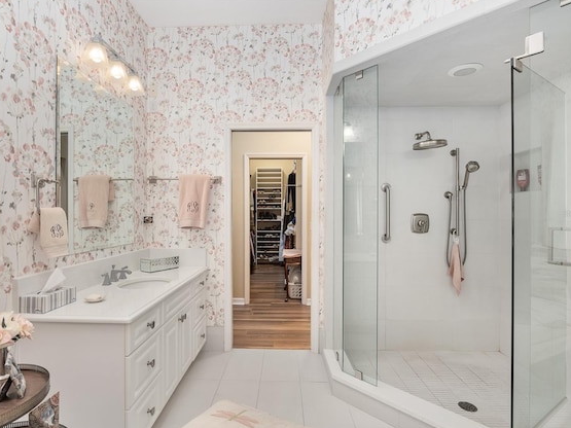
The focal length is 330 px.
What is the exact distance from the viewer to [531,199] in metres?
1.48

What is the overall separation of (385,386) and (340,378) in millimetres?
300

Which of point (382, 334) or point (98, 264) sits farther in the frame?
point (382, 334)

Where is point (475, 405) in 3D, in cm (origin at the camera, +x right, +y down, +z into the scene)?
(119, 120, 213)

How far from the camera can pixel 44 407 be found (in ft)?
3.63

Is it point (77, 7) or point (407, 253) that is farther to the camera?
point (407, 253)

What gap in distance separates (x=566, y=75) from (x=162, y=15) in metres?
2.92

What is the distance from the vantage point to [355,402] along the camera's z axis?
2164 millimetres

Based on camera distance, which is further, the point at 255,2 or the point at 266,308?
the point at 266,308

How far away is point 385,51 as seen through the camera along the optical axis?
78.1 inches

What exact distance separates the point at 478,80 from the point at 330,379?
2411 millimetres

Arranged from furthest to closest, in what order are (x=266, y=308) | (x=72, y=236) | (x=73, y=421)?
(x=266, y=308) → (x=72, y=236) → (x=73, y=421)

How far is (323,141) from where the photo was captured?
2.91 metres

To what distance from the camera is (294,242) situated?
5636 mm

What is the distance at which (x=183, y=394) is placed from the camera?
2254mm

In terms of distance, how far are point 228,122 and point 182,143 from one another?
18.6 inches

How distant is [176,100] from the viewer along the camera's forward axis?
3.02m

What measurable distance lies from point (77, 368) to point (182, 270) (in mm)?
1298

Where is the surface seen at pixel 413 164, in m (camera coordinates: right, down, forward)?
(1.15, -0.45, 3.04)

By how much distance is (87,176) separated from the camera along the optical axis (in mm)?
2177

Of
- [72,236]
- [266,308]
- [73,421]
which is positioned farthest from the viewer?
[266,308]

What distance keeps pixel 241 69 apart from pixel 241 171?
1.70m

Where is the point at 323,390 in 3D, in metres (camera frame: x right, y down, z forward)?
(0.27, 1.27, 2.38)
